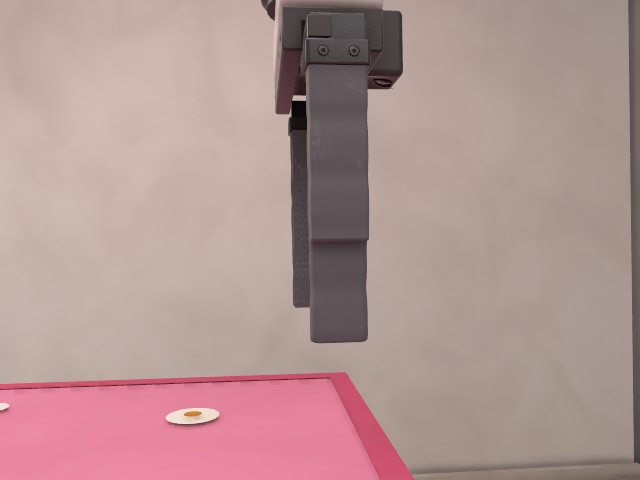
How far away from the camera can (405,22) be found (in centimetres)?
226.8

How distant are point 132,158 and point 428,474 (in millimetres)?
1685

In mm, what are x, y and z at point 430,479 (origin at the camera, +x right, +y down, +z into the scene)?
(432, 937, 2219)

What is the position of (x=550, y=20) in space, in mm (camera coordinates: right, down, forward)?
(947, -901, 2329)

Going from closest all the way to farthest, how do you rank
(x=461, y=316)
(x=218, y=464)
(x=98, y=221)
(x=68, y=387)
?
(x=218, y=464)
(x=68, y=387)
(x=98, y=221)
(x=461, y=316)

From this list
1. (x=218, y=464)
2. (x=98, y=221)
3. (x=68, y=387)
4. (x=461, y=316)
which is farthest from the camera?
(x=461, y=316)

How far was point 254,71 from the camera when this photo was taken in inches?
86.86

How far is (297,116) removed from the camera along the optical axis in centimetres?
38.7

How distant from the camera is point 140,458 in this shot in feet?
2.196

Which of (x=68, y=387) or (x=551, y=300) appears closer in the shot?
(x=68, y=387)

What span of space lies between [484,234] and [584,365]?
687 mm

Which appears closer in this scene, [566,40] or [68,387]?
[68,387]

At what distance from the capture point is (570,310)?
2.333 metres

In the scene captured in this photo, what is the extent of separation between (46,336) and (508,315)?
1.801 meters

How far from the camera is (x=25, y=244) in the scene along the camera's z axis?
83.38 inches

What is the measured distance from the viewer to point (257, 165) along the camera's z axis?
2.206 m

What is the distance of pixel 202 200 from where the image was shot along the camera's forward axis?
218.4 centimetres

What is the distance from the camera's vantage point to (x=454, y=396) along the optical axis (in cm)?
228.1

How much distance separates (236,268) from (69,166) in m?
0.733

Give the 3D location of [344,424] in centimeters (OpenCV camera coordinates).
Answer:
(3.4, 25.6, 78.6)

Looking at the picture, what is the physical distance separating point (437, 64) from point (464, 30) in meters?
0.180

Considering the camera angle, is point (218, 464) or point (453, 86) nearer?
point (218, 464)

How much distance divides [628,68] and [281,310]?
1750 millimetres
